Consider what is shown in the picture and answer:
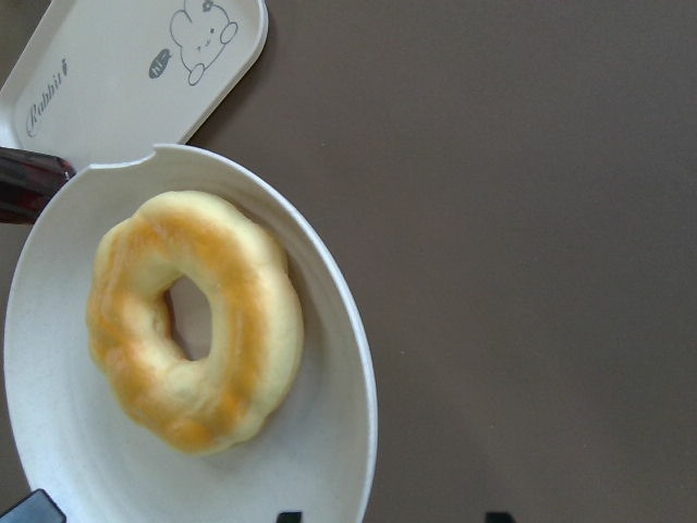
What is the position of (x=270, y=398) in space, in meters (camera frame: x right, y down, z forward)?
(-0.030, 0.052, 0.191)

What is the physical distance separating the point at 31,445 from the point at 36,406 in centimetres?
1.8

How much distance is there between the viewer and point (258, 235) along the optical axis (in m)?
0.194

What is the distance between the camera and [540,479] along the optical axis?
0.878 feet

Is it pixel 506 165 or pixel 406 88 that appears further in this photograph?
pixel 406 88

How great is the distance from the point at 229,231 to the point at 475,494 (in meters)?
0.207

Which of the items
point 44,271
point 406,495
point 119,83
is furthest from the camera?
point 119,83

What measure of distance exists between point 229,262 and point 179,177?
0.160ft

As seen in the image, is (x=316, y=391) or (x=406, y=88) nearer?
(x=316, y=391)

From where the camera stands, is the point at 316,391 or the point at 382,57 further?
the point at 382,57

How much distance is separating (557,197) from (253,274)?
169 mm

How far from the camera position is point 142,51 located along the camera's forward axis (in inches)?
16.72

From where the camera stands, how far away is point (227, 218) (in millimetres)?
195

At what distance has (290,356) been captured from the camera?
192 millimetres

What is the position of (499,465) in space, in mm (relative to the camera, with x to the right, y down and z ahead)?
(83, 114, 278)

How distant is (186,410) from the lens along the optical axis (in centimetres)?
19.9

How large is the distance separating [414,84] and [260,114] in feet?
0.389

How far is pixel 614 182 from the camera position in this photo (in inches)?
9.92

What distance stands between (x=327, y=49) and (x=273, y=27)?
0.051m

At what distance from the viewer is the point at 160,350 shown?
214mm

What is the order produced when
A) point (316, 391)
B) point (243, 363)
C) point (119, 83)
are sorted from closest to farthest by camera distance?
point (243, 363)
point (316, 391)
point (119, 83)

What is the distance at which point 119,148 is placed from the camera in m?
0.437

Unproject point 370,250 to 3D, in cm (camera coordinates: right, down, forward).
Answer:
(1.3, -0.6, 31.8)
